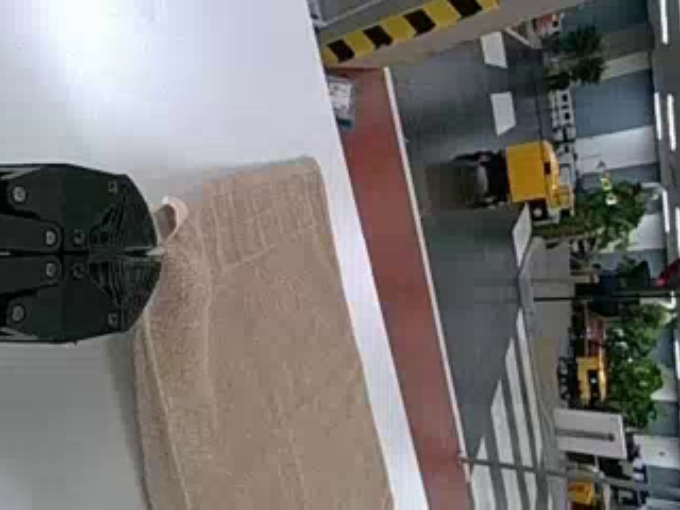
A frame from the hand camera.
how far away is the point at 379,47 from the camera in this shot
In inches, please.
81.1
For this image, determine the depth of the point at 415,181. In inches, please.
127.0
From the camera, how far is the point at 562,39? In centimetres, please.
1257.2
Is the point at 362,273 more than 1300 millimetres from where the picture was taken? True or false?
false
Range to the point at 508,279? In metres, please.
5.928
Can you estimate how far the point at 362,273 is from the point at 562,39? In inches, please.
573.9
